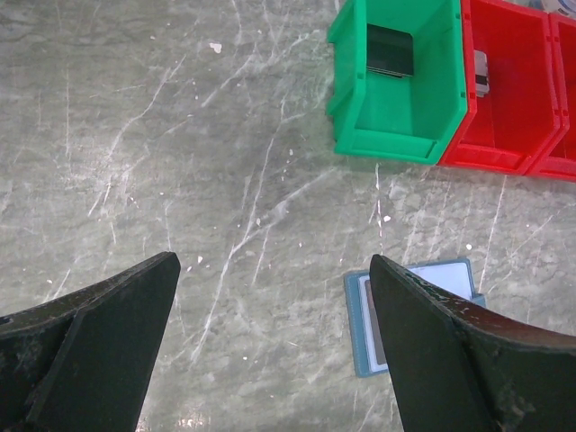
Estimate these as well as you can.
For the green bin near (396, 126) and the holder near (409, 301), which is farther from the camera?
the green bin
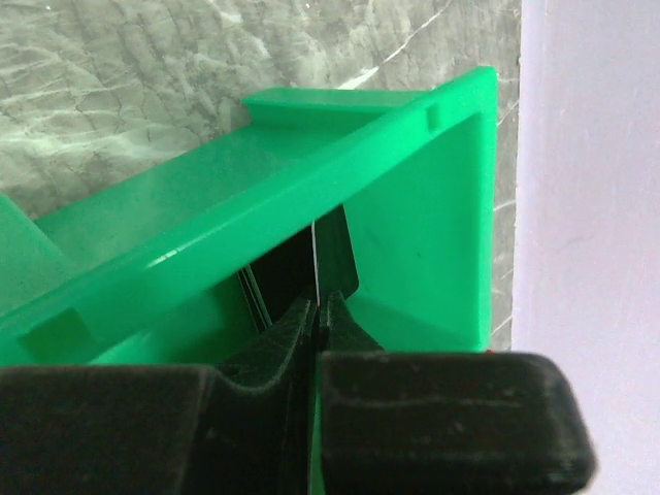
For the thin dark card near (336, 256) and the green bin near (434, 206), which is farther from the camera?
the thin dark card
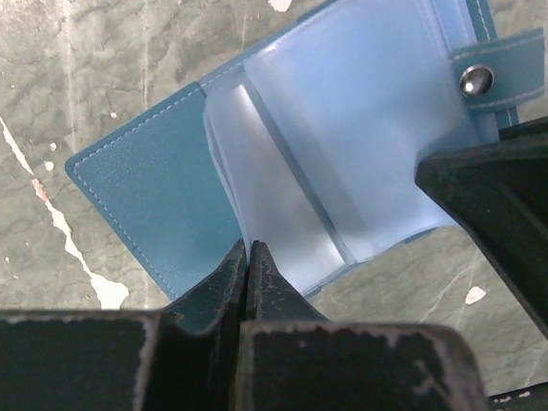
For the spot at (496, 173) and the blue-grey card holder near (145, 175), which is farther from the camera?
the blue-grey card holder near (145, 175)
